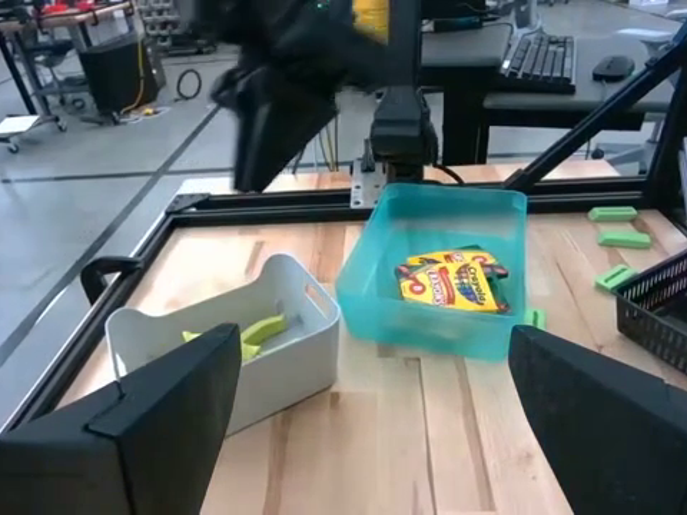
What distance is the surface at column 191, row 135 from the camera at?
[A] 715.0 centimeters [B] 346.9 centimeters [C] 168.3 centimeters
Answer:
B
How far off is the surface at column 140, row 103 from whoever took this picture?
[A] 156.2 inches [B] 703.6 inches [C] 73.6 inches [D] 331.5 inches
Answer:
A
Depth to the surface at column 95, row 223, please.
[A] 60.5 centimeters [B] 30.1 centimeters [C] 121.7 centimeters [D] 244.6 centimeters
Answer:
D
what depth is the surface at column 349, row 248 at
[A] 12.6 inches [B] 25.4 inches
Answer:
B
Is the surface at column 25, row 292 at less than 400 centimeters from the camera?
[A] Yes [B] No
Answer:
A
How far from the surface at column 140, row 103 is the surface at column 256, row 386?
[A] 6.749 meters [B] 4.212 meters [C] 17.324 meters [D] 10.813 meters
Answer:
B
